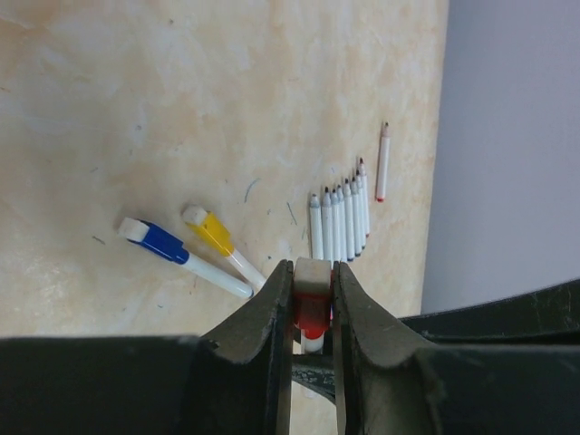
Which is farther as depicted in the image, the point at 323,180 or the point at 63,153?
the point at 323,180

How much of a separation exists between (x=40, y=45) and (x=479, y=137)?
1.987ft

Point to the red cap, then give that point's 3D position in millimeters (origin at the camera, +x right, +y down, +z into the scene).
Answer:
(314, 314), at (8, 32, 131)

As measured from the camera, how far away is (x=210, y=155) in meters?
0.231

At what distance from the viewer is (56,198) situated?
0.168 meters

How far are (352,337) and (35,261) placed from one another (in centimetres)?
14.6

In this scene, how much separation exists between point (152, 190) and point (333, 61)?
7.56 inches

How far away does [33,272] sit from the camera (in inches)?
6.52

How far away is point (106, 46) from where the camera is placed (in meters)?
0.172

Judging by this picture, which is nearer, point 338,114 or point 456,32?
point 338,114

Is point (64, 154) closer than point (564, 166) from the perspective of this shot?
Yes

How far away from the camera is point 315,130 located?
31.5 centimetres

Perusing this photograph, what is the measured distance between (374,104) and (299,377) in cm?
29.8

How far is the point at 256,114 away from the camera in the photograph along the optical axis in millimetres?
255

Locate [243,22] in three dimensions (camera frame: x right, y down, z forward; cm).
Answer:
(-2.7, -11.5, 23.2)

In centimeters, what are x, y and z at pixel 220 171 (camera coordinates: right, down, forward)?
(-4.1, -2.8, 23.9)

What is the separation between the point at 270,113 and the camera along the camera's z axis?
0.872 feet

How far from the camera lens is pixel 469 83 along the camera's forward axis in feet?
1.946
